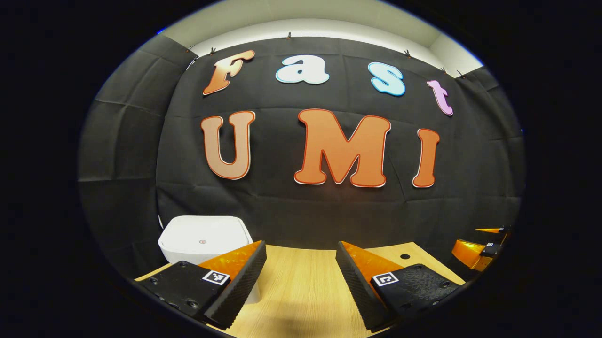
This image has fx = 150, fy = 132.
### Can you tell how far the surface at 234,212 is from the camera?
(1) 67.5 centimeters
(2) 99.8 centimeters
1

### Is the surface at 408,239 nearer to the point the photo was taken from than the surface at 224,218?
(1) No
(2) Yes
1

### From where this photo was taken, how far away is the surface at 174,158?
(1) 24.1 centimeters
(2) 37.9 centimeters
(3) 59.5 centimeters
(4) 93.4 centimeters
3

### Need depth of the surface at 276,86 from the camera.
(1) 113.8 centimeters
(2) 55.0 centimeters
2

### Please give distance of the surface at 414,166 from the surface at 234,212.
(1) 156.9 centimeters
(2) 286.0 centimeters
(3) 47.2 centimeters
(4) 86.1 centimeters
4

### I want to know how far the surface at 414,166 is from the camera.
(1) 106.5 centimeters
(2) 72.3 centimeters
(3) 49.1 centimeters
3

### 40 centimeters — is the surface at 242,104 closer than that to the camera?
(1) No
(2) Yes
1

